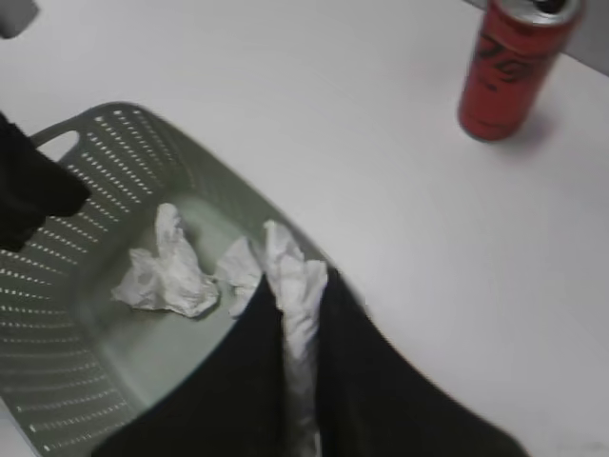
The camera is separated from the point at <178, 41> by 472 millimeters.
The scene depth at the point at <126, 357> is 331 millimeters.
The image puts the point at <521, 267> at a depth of 359 millimeters.
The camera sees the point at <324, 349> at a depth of 89 millimeters.
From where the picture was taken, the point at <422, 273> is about 369 millimeters away.
